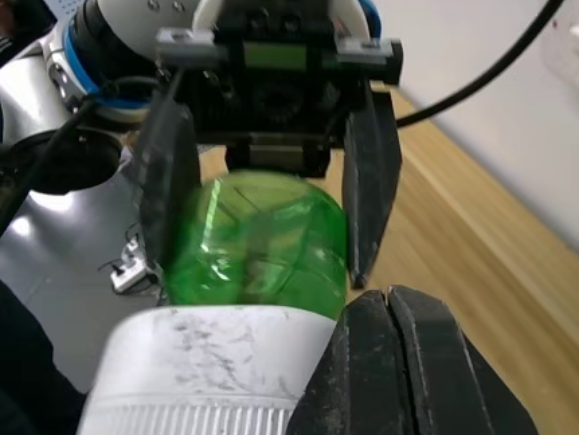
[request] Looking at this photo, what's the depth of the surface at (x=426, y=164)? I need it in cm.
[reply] Estimated at 58 cm.
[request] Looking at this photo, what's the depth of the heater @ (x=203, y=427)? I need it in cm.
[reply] Estimated at 8 cm.
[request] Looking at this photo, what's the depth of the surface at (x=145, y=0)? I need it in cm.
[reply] Estimated at 25 cm.
